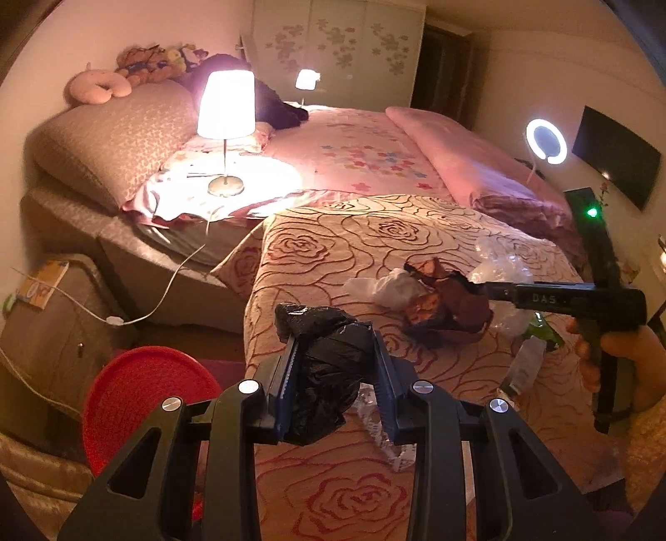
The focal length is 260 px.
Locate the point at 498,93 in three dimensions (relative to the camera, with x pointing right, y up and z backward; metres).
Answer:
(2.069, 2.293, -2.085)

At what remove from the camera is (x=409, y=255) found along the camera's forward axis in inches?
12.25

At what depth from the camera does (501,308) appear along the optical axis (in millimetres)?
217

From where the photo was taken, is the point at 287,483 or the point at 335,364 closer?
the point at 335,364

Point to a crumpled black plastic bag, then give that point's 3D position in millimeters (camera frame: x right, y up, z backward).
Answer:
(324,366), at (-4, -37, -103)

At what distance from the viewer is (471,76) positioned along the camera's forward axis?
93.65 inches

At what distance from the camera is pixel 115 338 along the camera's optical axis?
0.630 metres

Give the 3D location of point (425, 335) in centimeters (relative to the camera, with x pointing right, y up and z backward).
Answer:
(8.5, -5.4, -22.4)

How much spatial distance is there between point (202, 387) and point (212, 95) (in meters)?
0.640

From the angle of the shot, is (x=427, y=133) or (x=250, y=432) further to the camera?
(x=427, y=133)

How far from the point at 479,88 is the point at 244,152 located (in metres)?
3.544

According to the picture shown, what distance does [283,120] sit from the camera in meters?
1.208

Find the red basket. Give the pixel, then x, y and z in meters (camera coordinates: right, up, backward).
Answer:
(142, 400), at (-0.226, -0.146, -0.215)

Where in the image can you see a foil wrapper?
(382, 428)

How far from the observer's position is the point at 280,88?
8.691ft

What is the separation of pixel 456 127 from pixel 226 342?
1892mm

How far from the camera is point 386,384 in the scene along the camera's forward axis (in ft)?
0.262

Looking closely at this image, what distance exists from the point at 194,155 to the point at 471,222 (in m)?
0.969

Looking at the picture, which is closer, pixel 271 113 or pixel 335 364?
pixel 335 364

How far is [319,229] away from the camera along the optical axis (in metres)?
0.324
